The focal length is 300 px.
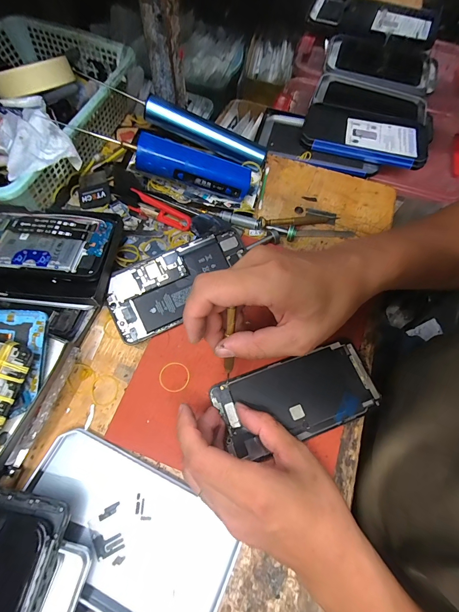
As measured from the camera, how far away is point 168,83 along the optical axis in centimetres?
34.1

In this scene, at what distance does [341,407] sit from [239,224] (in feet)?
0.758

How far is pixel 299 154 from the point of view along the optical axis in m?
0.429

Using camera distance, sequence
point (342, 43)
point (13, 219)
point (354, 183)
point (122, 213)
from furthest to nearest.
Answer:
point (342, 43) → point (354, 183) → point (122, 213) → point (13, 219)

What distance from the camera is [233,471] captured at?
0.638 ft

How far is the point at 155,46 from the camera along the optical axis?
31.2cm

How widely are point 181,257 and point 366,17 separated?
580mm

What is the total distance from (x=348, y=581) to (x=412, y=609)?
0.048 m

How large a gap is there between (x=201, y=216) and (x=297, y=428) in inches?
9.74

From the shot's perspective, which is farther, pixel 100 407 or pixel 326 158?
pixel 326 158

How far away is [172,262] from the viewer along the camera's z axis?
1.040 ft

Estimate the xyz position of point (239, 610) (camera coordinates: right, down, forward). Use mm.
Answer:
(8, 234, 230)

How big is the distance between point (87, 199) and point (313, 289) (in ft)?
0.991

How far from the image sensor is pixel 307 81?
520mm

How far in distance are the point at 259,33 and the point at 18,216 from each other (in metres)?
0.678

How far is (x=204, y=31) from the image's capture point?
0.681 metres

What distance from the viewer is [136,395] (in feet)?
0.934

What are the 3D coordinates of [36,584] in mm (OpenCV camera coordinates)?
(-130, 188, 201)

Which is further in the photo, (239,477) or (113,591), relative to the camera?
(113,591)

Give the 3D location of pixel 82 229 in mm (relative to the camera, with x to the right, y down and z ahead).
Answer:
(-150, -79, 306)

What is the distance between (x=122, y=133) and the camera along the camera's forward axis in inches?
16.47

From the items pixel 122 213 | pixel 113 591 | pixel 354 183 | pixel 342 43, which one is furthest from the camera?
pixel 342 43
